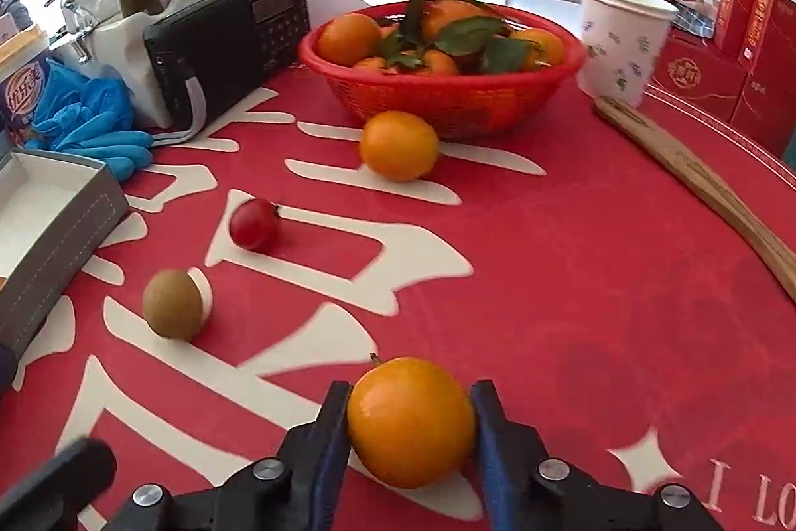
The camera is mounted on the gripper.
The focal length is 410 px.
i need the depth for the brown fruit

13.3 centimeters

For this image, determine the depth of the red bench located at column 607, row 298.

14.9 centimeters

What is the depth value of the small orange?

9.1 centimeters

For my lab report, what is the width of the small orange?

3.2 centimeters

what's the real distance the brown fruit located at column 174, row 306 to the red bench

16.6 centimeters

